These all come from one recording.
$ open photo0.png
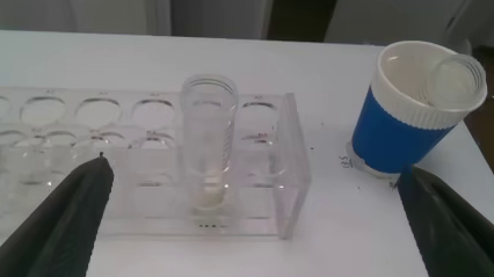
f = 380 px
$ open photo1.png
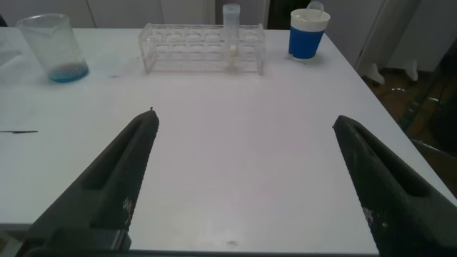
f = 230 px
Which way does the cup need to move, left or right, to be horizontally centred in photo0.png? Left.
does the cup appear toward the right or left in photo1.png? Left.
